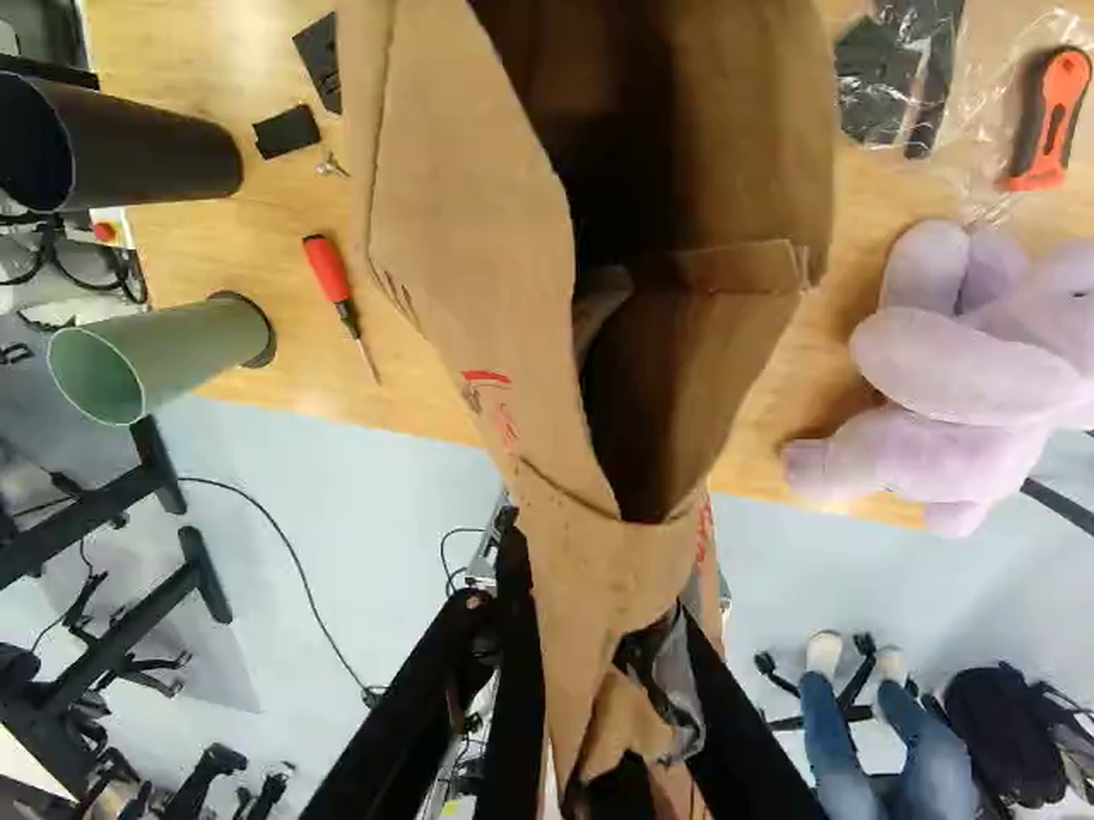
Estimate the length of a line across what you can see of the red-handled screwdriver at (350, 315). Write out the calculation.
Real size ≈ 16.7 cm
Edge pixels: (313, 234), (379, 380)
Size in the image = √((379 - 313)² + (380 - 234)²) = 160 px
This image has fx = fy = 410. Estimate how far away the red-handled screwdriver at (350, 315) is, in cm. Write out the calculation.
Depth = focal length · real size / size in the image = 410 · 16.7 / 160 = 42.8 cm
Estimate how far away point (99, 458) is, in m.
1.563
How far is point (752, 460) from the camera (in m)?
0.503
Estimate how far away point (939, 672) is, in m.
1.692
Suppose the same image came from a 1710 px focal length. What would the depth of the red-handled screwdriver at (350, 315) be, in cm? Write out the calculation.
Depth = focal length · real size / size in the image = 1710 · 16.7 / 160 = 178.5 cm
